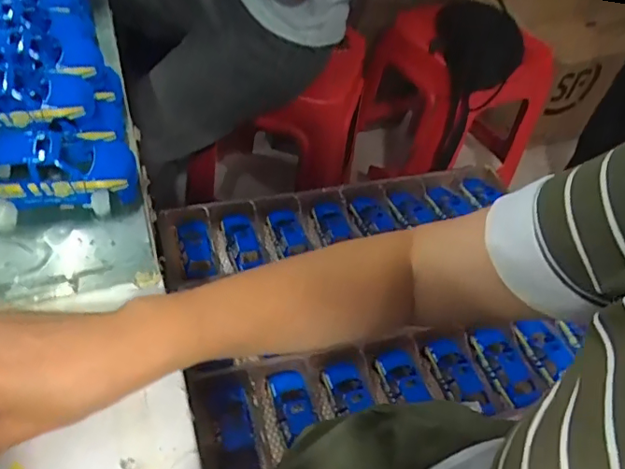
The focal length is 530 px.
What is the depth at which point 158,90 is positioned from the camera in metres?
0.922

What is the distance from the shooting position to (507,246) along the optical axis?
31.0cm

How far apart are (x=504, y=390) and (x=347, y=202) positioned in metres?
0.415

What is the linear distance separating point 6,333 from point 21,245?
0.140 meters

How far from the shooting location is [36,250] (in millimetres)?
368

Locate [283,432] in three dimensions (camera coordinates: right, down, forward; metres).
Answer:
(-0.038, 0.256, 0.683)

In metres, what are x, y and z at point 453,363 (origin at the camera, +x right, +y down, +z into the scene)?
(0.202, 0.186, 0.768)

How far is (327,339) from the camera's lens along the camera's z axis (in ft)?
1.167

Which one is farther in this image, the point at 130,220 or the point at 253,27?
the point at 253,27

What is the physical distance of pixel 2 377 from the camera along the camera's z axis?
9.28 inches

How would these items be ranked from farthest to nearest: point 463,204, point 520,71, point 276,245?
point 520,71, point 463,204, point 276,245

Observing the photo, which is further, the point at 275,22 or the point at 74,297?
the point at 275,22

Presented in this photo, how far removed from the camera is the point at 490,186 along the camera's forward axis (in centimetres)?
110.0

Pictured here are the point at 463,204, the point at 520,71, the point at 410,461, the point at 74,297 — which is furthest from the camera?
the point at 520,71

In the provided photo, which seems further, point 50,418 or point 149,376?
point 149,376

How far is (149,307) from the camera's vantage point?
0.974 ft

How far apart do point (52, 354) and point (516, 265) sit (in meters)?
0.252

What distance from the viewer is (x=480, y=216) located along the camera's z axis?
1.160 feet

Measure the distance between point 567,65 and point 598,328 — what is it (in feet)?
5.448

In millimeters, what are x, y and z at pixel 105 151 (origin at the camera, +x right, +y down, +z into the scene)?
(-166, -66, 414)

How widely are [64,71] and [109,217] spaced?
14.0cm

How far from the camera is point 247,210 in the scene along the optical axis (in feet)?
3.039

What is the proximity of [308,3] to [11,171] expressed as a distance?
63.1cm
